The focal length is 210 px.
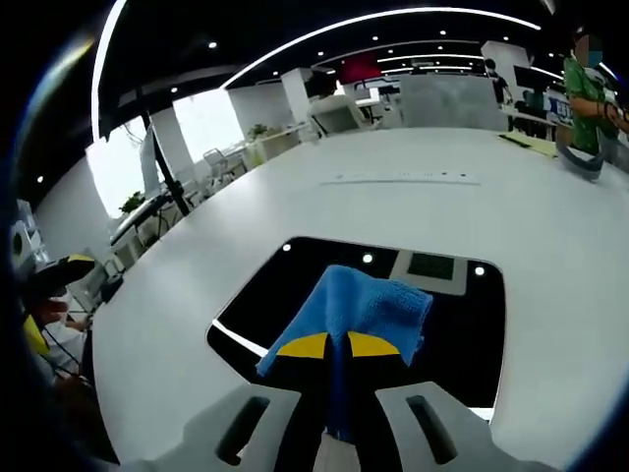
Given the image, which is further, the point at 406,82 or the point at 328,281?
the point at 406,82

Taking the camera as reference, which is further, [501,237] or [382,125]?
[382,125]

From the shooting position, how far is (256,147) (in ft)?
10.999

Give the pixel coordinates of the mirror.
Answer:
(265, 305)

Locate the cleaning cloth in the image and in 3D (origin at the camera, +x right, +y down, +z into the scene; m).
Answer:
[354,310], at (0.017, 0.042, 0.120)

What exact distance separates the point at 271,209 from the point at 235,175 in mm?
3950

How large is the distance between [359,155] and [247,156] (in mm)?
3855

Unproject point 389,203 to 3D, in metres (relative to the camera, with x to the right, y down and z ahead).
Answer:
(0.085, -0.051, 0.267)

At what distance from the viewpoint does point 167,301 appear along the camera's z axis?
0.221m

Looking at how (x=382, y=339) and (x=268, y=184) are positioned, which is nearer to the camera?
(x=382, y=339)

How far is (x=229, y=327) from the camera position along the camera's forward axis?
0.159 m

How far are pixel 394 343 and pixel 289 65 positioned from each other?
6.363m

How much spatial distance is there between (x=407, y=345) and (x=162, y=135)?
517.4 centimetres

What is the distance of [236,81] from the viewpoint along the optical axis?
3.798m

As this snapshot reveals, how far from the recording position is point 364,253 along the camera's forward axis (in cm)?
19.4

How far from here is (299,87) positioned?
459.7 cm

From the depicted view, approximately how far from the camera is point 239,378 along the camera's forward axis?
121 millimetres

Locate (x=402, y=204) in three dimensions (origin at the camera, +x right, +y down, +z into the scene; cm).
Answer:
(10.0, -4.9, 25.6)

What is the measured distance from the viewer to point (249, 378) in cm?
11.8
